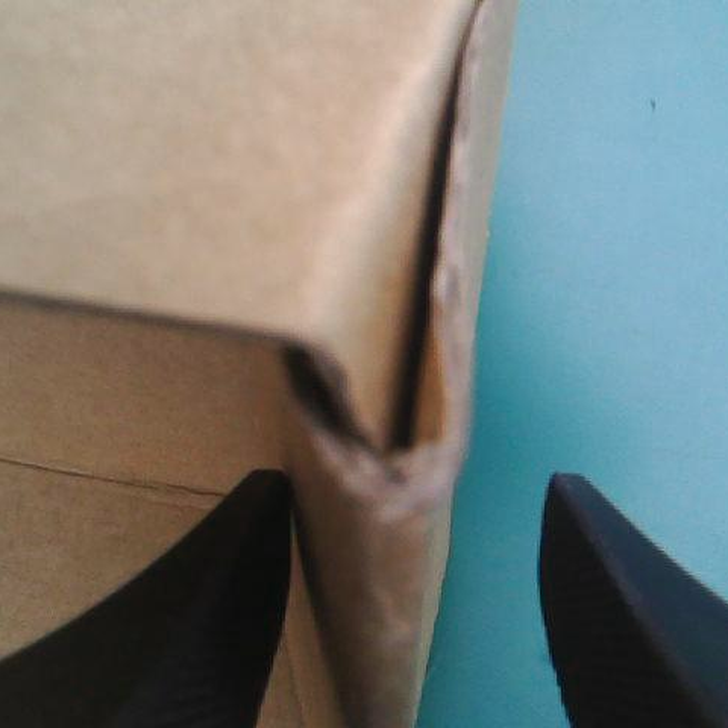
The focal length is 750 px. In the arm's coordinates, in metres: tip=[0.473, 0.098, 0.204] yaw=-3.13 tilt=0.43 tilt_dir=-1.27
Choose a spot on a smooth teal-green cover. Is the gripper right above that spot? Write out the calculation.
Smooth teal-green cover: pixel (687, 332)
Going straight down, the gripper lands at: (458, 447)
Error right in the picture ~ 0.069 m
Error up in the picture ~ 0.037 m
Picture right, in the arm's axes = (cos(yaw), sin(yaw)) = (cos(-3.13), sin(-3.13)) = (-1.000, -0.012)
Picture up, in the arm's axes = (-sin(yaw), cos(yaw)) = (0.012, -1.000)
Move = error right * picture right + error up * picture up = 0.069 * (-1.000, -0.012) + 0.037 * (0.012, -1.000) = (-0.069, -0.038) m
Goal = tip + move = (0.473, 0.098) + (-0.069, -0.038) = (0.404, 0.060) m
Distance to move = sqrt((-0.069)**2 + (-0.038)**2) = 0.079 m
Lined up (within 0.02 m)? 0.079 >= 0.02, so no
